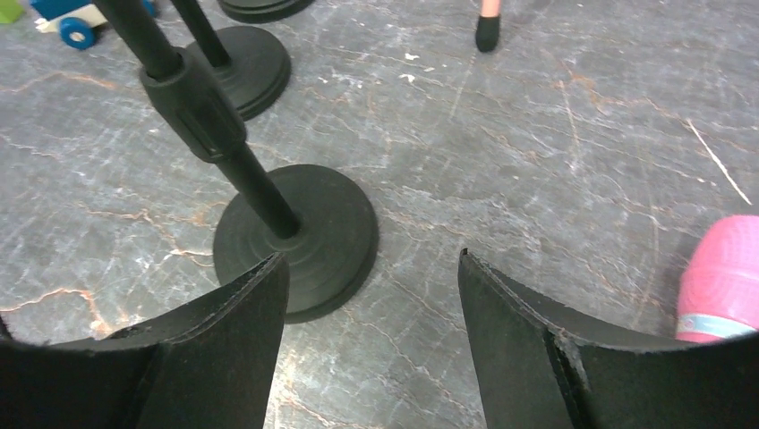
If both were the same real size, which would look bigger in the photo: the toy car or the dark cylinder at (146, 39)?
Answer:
The dark cylinder.
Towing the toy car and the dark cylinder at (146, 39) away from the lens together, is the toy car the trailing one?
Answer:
No.
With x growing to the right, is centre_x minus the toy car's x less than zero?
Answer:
No.
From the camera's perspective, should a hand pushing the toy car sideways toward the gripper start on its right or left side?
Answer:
Left.
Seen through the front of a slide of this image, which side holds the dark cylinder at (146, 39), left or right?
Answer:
Left.
